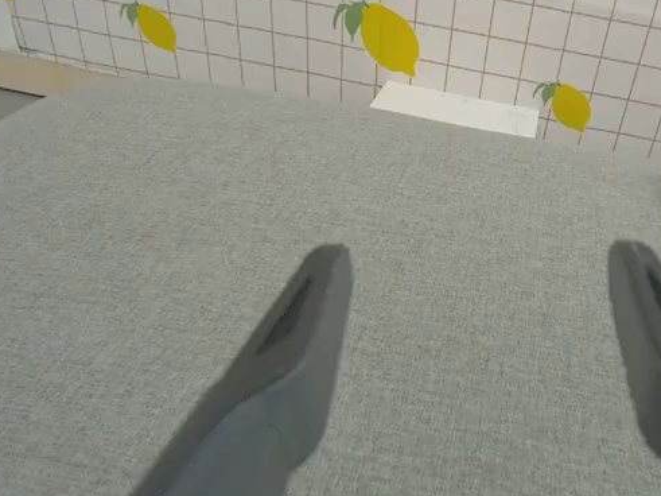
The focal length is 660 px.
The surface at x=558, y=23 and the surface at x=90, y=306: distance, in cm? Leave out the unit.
71.6
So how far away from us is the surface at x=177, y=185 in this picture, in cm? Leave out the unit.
34.1
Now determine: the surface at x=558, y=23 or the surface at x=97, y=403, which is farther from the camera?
surface at x=558, y=23
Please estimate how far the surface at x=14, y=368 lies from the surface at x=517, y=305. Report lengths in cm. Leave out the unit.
18.4
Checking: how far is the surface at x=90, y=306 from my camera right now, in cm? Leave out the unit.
27.4
